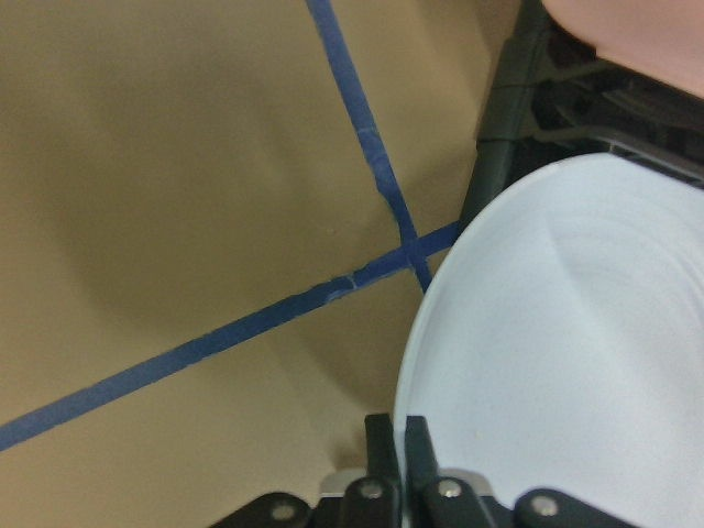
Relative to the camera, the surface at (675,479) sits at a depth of 0.206 m.
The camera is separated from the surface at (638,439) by 0.204 m.
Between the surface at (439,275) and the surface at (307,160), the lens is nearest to the surface at (439,275).
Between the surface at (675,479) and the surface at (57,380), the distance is 0.253 m.
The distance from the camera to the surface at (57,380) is 0.204 m.
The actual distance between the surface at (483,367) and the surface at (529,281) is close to 0.037 m.
